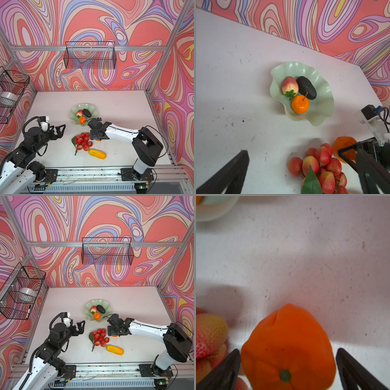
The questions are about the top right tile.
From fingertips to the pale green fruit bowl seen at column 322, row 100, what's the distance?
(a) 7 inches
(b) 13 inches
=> b
